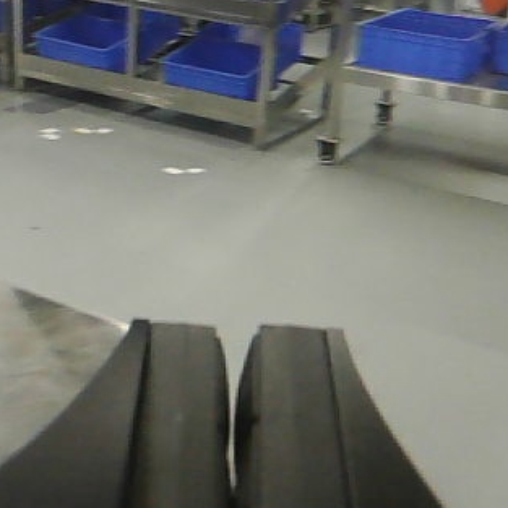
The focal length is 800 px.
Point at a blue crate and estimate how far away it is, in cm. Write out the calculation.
Position in the image: (416, 43)
Endpoints: (361, 34), (488, 53)
Apparent size = sqrt((488 - 361)**2 + (53 - 34)**2) = 128 px
Real size ~ 44.3 cm
Depth = focal length * real size / apparent size = 800 * 44.3 / 128 = 276.9 cm
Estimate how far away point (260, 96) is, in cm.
284.5
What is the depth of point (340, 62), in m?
2.736
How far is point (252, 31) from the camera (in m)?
3.135
